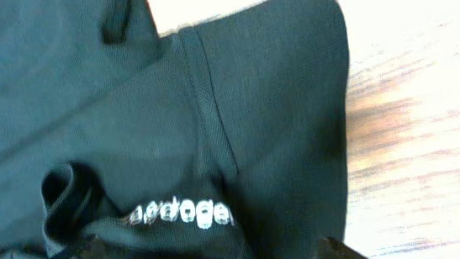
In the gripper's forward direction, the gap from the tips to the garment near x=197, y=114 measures 6.7 centimeters.
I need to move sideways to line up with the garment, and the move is 0.6 centimeters to the left.
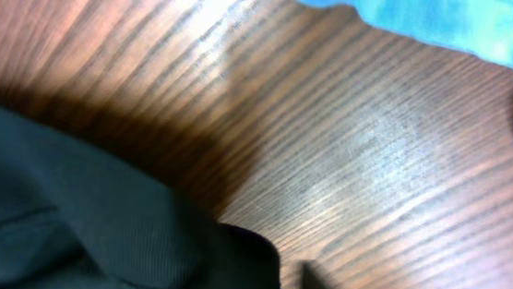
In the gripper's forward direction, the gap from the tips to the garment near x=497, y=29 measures 4.1 centimeters.
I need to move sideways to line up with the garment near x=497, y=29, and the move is 8.4 centimeters to the right.
